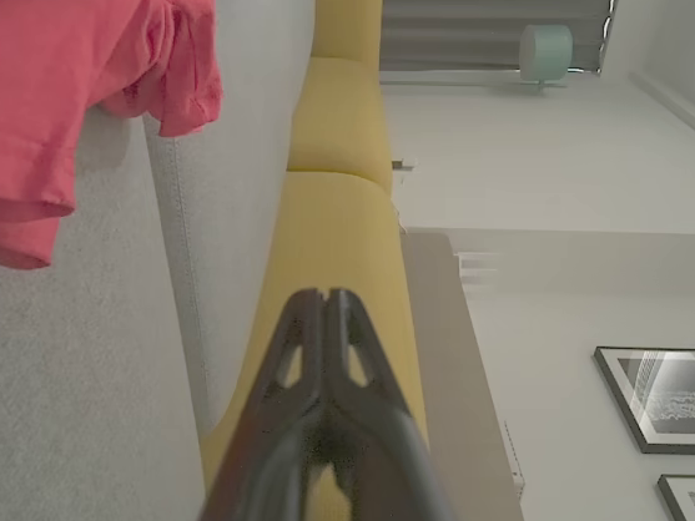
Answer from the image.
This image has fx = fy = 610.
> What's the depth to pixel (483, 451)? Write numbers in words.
one hundred thirty-seven centimetres
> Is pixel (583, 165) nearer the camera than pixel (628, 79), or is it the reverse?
pixel (583, 165)
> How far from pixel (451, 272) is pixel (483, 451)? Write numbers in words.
seventy-three centimetres
